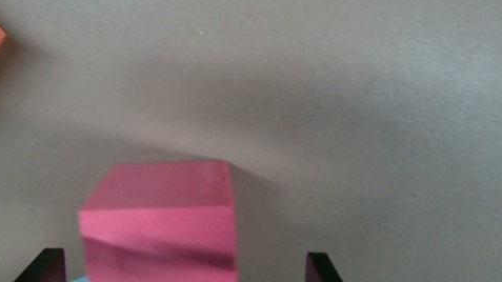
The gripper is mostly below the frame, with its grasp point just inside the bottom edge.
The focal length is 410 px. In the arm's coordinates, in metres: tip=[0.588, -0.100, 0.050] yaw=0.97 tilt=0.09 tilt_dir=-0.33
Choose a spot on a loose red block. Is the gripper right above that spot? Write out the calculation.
Loose red block: pixel (158, 218)
Where the gripper would land: (186, 272)
Error right in the image ≈ -0.010 m
Error up in the image ≈ 0.025 m
Image right, in the arm's axes = (cos(yaw), sin(yaw)) = (cos(0.97), sin(0.97)) = (0.565, 0.825)
Image up, in the arm's axes = (-sin(yaw), cos(yaw)) = (-0.825, 0.565)
Move = error right × image right + error up × image up = -0.010 × (0.565, 0.825) + 0.025 × (-0.825, 0.565) = (-0.026, 0.006) m
Target = tip + move = (0.588, -0.100) + (-0.026, 0.006) = (0.562, -0.094) m
Length of the move = √((-0.026)² + 0.006²) = 0.027 m
Lined up (within 0.02 m)? 0.027 ≥ 0.02, so no
